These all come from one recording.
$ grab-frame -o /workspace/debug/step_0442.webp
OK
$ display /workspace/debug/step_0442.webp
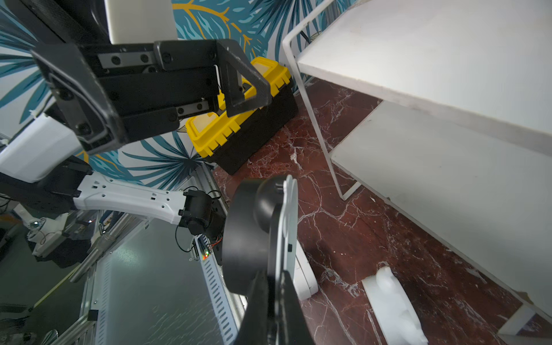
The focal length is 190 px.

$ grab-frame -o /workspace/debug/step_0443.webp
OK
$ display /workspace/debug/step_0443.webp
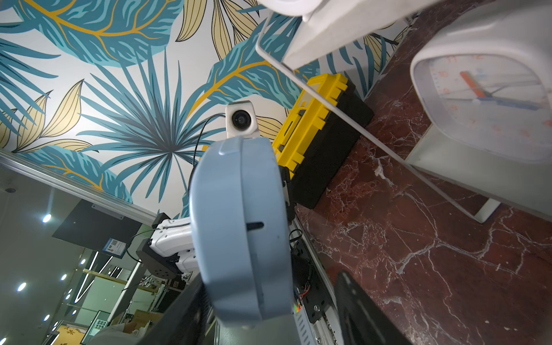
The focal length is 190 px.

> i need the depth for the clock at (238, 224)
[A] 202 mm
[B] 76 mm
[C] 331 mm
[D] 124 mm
B
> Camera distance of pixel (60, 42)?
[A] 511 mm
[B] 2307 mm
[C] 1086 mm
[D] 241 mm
A
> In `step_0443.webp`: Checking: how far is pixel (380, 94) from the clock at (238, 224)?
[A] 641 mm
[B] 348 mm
A
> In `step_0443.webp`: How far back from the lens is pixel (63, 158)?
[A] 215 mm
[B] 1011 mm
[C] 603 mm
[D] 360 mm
C
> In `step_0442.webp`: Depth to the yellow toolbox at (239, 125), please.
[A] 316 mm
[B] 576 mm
B
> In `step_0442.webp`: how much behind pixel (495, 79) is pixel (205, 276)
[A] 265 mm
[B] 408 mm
B
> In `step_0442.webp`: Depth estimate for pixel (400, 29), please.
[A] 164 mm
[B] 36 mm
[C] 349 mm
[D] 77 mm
A
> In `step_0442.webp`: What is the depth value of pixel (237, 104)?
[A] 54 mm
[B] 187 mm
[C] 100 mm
B
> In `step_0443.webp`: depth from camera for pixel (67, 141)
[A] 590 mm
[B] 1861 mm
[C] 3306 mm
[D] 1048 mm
A
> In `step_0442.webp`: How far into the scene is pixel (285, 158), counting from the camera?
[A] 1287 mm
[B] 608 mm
B
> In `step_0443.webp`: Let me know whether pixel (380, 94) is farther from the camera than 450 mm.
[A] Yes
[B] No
A
